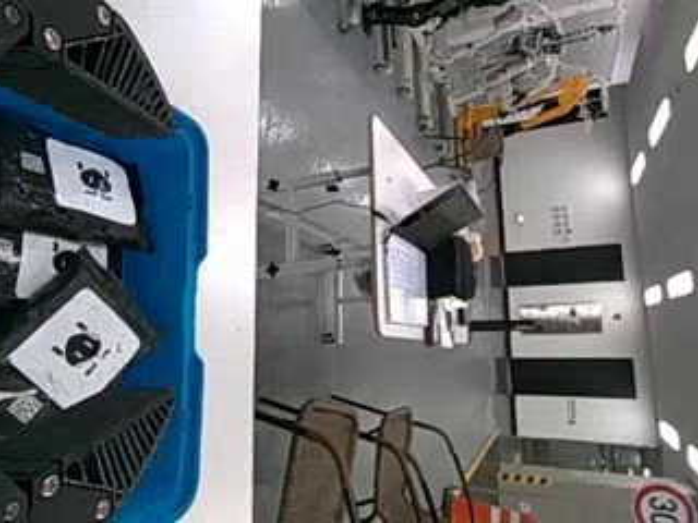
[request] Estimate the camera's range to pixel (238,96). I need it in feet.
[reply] about 2.0 feet
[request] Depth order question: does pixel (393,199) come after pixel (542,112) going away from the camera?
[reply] no
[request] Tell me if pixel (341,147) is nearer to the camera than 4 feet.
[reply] no
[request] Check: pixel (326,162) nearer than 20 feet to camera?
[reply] yes
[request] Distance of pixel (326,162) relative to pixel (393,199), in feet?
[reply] about 4.6 feet
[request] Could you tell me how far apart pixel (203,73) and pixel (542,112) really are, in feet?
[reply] about 21.0 feet
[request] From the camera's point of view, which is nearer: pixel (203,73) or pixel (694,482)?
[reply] pixel (203,73)
